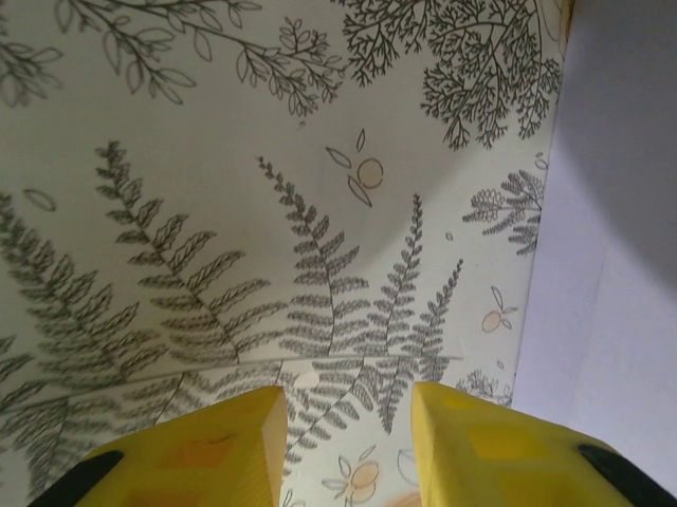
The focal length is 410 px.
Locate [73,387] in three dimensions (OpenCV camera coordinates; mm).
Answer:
(-56, 28, 86)

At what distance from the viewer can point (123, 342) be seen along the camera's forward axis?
88 mm

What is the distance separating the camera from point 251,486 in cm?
6.4

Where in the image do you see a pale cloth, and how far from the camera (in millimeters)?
(213, 211), 87 millimeters

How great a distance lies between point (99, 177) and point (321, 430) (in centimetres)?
8.9

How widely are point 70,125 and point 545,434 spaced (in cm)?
9.7

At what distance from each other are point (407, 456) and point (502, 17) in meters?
0.139

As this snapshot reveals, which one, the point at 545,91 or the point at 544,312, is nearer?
the point at 545,91

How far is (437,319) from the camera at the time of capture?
0.423 ft

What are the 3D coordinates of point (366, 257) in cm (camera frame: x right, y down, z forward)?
(0.6, 0.1, 10.9)

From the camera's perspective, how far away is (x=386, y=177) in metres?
0.104

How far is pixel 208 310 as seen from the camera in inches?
3.70

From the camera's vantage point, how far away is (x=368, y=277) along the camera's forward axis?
0.111 m

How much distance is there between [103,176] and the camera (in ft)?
0.250

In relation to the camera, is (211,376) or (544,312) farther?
(544,312)

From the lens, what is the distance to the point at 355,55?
0.091m

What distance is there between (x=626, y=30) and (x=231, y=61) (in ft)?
0.323

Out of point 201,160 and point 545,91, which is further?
point 545,91
